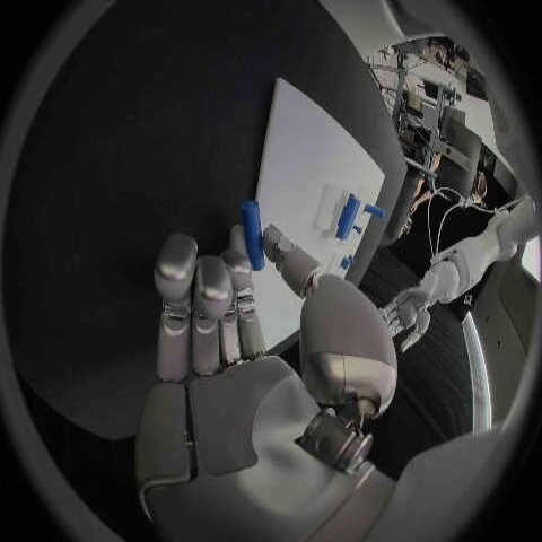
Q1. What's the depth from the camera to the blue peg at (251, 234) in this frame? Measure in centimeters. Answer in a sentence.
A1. In camera coordinates, the blue peg at (251, 234) has a depth of 12.4 cm.

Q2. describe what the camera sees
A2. A grey robotic hand holds a blue cylindrical piece over a dark table with a white board and more blue pieces on it, with a second robot hand and some equipment off to the right.

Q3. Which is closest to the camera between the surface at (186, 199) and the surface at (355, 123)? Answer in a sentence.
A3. Looking at the surface at (186, 199) and the surface at (355, 123), the camera sits closer to the surface at (186, 199).

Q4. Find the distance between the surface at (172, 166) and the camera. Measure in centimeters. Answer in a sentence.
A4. The surface at (172, 166) appears at a camera distance of 8.6 cm.

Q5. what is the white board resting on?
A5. It's on the dark table.

